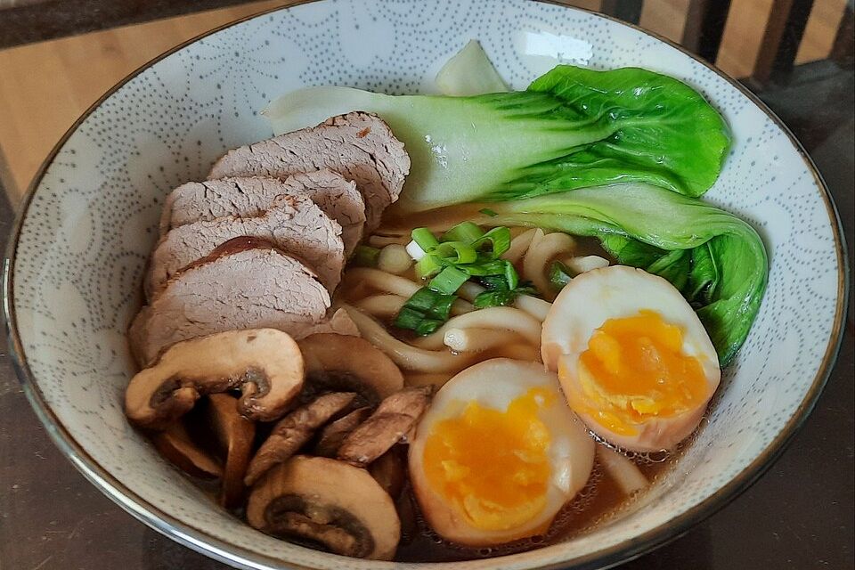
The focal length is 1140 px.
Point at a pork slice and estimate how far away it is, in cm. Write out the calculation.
Location: (262, 199)
Opposite edges: (166, 201), (363, 201)
Size in the image = 363 − 166 = 197 px
Physical size ≈ 5.6 cm
Depth = focal length × physical size ÷ size in the image = 1140 × 5.6 ÷ 197 = 32.4 cm
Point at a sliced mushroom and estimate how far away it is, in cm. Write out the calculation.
Location: (219, 373)
Opposite edges: (125, 394), (301, 359)
Size in the image = √((301 − 125)² + (394 − 359)²) = 179 px
Physical size ≈ 4.4 cm
Depth = focal length × physical size ÷ size in the image = 1140 × 4.4 ÷ 179 = 28.0 cm
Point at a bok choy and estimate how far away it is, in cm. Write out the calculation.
Location: (539, 136)
Opposite edges: (275, 129), (728, 136)
Size in the image = √((728 − 275)² + (136 − 129)²) = 453 px
Physical size ≈ 13.7 cm
Depth = focal length × physical size ÷ size in the image = 1140 × 13.7 ÷ 453 = 34.5 cm
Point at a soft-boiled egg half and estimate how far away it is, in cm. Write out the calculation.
Location: (498, 454)
Opposite edges: (446, 538), (549, 372)
Size in the image = √((549 − 446)² + (538 − 372)²) = 195 px
Physical size ≈ 4.8 cm
Depth = focal length × physical size ÷ size in the image = 1140 × 4.8 ÷ 195 = 28.1 cm
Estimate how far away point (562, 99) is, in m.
0.348
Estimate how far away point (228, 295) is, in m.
0.300
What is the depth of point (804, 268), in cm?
28.6
